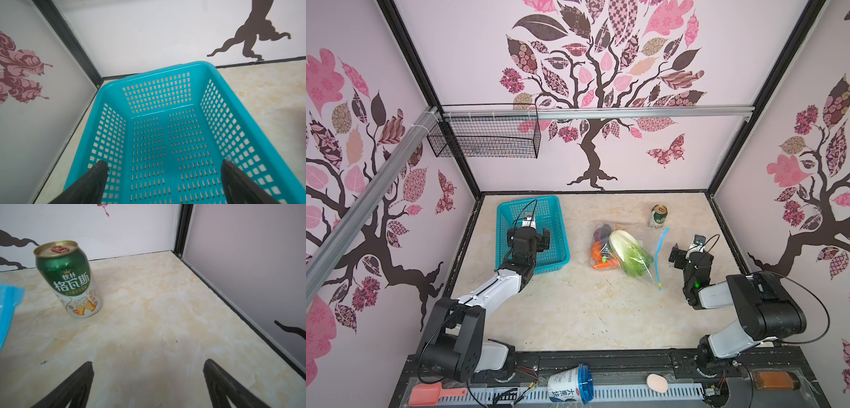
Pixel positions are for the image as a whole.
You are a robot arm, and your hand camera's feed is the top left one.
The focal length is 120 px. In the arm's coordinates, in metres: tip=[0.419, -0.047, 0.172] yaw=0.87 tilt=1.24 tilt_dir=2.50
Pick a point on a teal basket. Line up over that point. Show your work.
Teal basket: at (201, 65)
Where the gripper would land: (176, 197)
Offset right in the picture ≈ 0.084 m
Offset up in the picture ≈ 0.209 m
Picture right, in the arm's axes = (cos(yaw), sin(yaw)) = (cos(0.87), sin(0.87)) = (0.645, 0.764)
Picture up, in the arm's axes = (-sin(yaw), cos(yaw)) = (-0.764, 0.645)
Move = offset right · picture right + offset up · picture up = 0.084 · (0.645, 0.764) + 0.209 · (-0.764, 0.645) = (-0.105, 0.199) m
Target = tip + move = (0.419, -0.047) + (-0.105, 0.199) = (0.314, 0.152) m
Length of the move = √((-0.105)² + 0.199²) = 0.225 m
Lined up before moving (within 0.02 m)? 0.225 ≥ 0.02, so no
